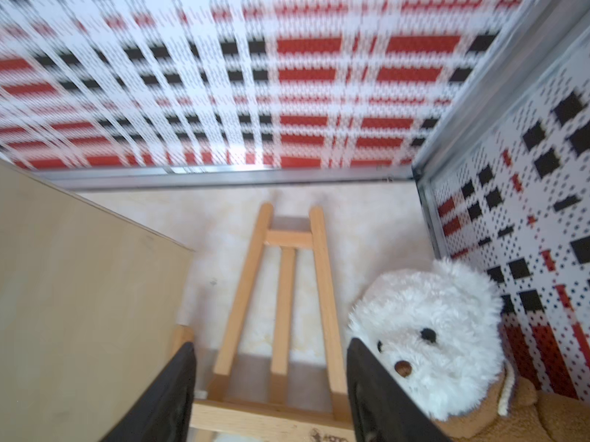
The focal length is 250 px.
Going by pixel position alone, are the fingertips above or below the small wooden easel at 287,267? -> below
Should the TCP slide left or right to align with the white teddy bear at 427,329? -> right
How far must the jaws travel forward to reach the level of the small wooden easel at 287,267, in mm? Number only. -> 205
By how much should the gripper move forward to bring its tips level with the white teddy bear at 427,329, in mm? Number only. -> 95
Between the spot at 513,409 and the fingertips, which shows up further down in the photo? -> the spot at 513,409
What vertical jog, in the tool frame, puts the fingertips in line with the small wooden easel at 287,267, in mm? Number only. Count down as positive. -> 115
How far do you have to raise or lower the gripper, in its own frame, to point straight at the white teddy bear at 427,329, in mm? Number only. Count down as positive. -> 96
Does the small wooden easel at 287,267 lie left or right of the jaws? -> right
